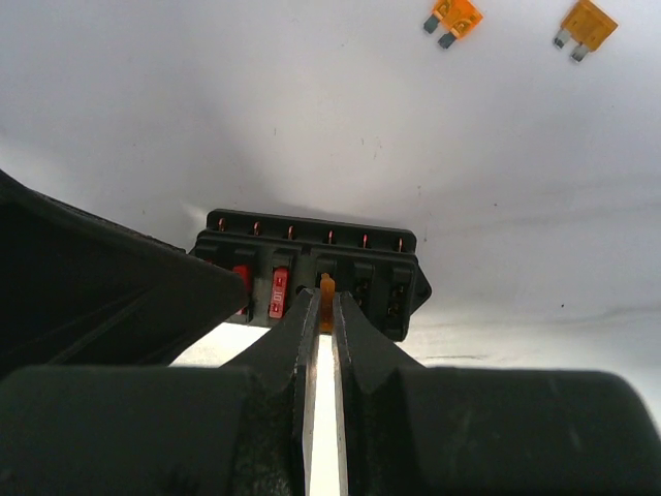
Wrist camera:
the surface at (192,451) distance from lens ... 1.2 in
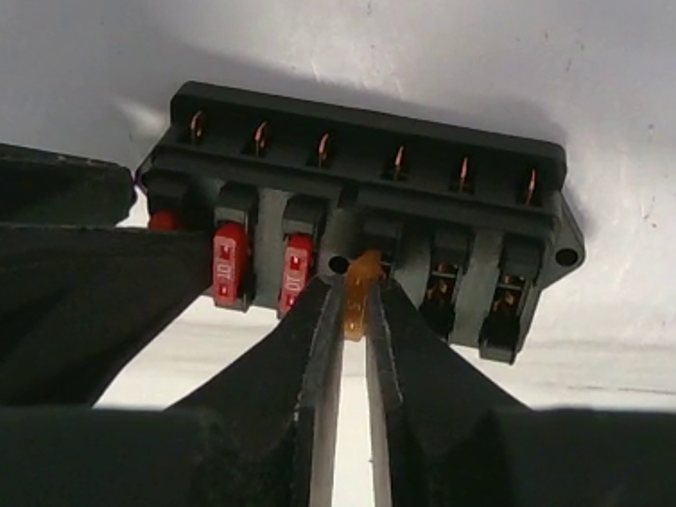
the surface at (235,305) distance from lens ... 6.7 in
